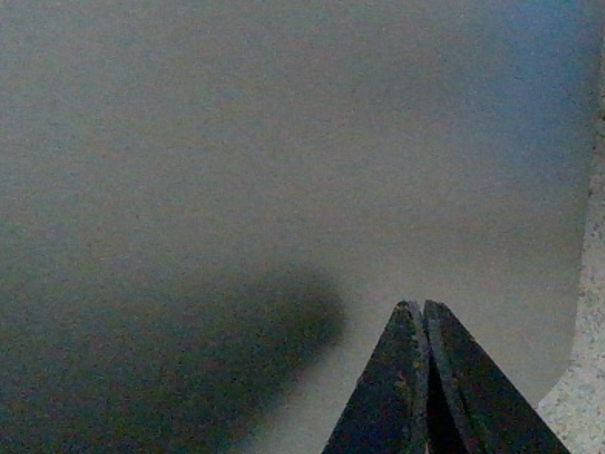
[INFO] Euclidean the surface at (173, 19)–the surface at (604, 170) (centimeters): 19.2
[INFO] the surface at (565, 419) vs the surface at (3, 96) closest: surface at (3, 96)
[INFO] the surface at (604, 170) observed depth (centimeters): 21.9
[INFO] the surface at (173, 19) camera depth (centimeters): 7.7
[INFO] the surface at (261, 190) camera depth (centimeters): 9.0
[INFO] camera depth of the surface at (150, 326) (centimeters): 8.2
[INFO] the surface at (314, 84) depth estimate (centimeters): 9.4
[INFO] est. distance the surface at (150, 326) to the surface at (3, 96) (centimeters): 3.3
